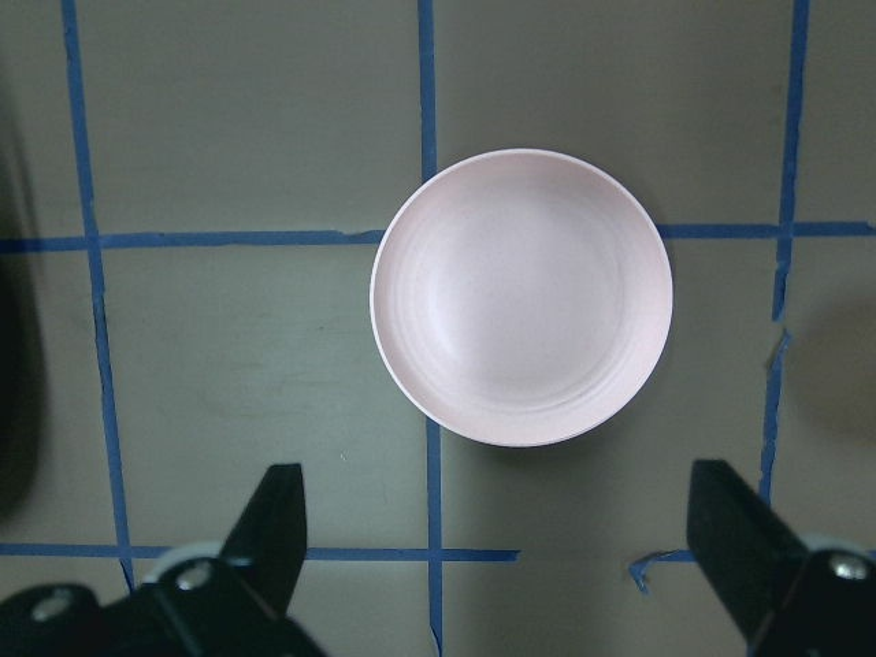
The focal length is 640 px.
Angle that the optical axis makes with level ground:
80 deg
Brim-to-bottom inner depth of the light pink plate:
23 mm
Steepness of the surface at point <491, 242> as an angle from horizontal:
2 deg
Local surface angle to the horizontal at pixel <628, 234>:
42 deg
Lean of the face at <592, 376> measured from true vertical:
69 deg
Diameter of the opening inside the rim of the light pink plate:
187 mm
